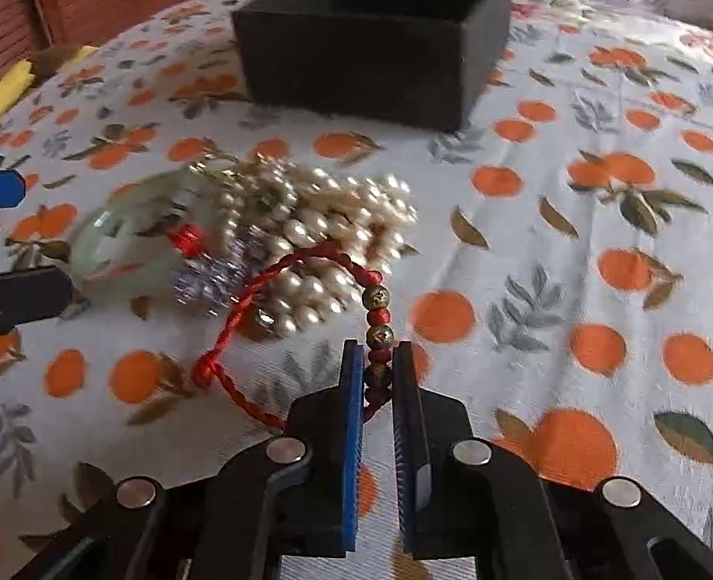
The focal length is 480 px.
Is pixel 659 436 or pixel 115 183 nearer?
pixel 659 436

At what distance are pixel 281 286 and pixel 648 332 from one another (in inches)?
4.92

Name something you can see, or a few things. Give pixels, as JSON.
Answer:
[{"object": "red cord bracelet", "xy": [263, 293]}]

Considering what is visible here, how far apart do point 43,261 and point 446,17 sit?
0.927ft

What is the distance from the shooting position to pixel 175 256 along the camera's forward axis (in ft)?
0.614

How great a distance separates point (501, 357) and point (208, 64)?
0.290m

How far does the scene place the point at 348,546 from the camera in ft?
0.227

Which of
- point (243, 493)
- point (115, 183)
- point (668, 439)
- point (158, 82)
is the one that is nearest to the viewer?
point (243, 493)

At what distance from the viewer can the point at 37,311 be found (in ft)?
0.429

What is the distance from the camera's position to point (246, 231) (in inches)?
6.61

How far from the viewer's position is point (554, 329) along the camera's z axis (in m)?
0.148

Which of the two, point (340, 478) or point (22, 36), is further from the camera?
point (22, 36)

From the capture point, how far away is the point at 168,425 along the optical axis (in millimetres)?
141

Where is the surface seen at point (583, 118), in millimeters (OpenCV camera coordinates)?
(119, -88, 221)

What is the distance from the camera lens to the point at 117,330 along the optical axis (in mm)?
166

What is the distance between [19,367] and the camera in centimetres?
15.8

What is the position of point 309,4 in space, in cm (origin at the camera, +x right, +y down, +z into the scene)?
(-3.2, -18.2, 27.0)

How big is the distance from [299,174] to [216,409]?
0.089 meters
